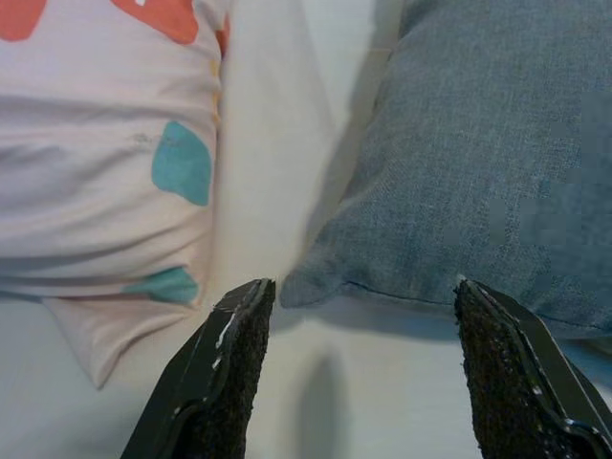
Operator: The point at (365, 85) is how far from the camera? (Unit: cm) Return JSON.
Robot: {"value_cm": 32.1}
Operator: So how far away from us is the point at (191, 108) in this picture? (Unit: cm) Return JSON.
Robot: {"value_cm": 25.5}
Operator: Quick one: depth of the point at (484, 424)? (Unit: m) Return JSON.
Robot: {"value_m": 0.086}
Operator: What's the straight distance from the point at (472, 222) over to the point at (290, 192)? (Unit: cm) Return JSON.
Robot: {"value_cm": 15.1}
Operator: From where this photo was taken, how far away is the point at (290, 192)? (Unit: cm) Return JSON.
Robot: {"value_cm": 26.9}
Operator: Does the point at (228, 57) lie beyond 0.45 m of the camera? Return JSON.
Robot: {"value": false}
